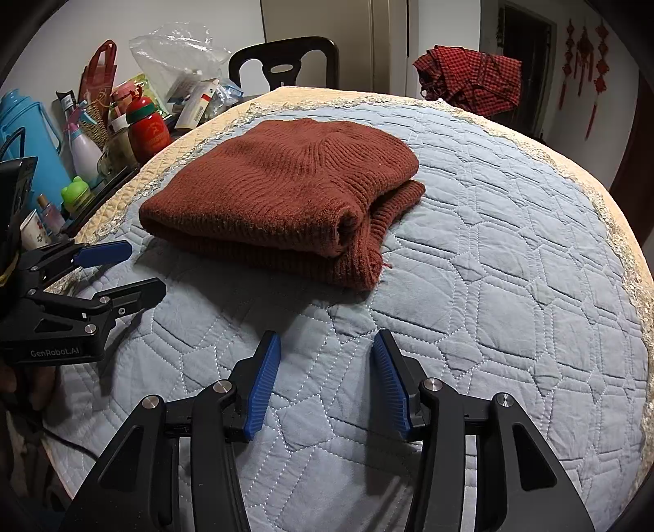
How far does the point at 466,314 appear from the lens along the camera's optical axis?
126mm

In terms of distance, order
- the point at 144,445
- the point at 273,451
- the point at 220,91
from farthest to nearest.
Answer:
1. the point at 220,91
2. the point at 273,451
3. the point at 144,445

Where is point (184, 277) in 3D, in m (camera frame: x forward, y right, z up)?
(0.155, -0.098, -0.002)

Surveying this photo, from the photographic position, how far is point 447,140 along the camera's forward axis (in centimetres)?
27.4

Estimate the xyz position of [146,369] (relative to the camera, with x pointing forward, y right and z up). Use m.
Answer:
(0.114, -0.106, -0.056)

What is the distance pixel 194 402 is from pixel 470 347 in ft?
0.42

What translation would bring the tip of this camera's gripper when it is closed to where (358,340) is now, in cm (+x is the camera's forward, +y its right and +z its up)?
(-0.6, 1.6, 0.4)

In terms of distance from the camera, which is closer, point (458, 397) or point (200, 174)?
point (458, 397)

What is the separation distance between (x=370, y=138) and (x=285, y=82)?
75.1cm

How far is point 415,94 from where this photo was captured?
1149 millimetres

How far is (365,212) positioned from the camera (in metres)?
0.13

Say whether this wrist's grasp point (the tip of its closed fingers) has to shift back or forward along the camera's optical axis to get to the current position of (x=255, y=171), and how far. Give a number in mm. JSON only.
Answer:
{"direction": "forward", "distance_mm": 29}

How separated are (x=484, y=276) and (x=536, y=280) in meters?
0.05

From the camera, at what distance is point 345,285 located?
0.13 m

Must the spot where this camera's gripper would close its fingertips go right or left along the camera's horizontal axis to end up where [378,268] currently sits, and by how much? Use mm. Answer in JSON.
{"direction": "right", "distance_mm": 28}

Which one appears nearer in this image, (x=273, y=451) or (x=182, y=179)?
(x=273, y=451)

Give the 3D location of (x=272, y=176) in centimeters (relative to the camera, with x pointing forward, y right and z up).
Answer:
(15.2, -3.4, 6.4)

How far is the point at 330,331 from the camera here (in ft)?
0.42

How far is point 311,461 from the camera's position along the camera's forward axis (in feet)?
0.28

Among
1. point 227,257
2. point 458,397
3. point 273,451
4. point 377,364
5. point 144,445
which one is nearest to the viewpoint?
point 144,445

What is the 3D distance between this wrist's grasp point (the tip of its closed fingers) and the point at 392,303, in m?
0.04

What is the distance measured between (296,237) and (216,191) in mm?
70

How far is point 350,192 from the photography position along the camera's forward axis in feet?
0.43

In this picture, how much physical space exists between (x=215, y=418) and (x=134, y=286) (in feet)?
0.37

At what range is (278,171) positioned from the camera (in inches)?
6.17

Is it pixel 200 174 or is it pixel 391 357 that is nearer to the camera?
pixel 391 357

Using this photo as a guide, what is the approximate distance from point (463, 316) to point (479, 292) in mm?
22
